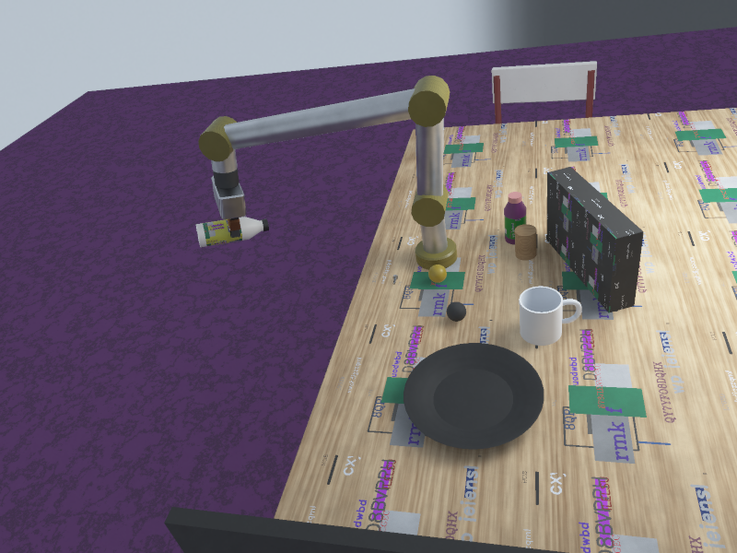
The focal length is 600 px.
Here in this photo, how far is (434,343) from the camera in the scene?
1.178 m

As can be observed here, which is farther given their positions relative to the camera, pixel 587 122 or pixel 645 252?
pixel 587 122

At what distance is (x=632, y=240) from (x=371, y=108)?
54.5 centimetres

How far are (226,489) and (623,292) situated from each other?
1555 millimetres

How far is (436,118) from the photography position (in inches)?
45.05

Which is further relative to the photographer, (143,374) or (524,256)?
(143,374)

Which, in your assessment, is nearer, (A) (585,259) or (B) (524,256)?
(A) (585,259)

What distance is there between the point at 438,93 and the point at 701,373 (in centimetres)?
67.1

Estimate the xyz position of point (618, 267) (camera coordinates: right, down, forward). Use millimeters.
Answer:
(458, -16, 1101)

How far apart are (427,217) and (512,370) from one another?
0.384 metres

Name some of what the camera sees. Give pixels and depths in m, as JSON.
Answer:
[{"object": "mug", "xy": [543, 323], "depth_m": 1.091}, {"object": "ball", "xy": [437, 273], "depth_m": 1.301}, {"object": "bottle", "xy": [223, 231], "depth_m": 1.428}]

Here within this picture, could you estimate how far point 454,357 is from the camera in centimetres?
112.1

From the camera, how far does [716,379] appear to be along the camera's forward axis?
39.36 inches

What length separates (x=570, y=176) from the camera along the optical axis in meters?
1.252

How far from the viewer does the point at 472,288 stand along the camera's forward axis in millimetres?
1293

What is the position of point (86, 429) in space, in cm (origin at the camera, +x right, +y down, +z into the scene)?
(-115.2, 62.6, 245.3)

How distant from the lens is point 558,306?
1085 millimetres

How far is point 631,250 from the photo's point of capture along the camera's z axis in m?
1.083
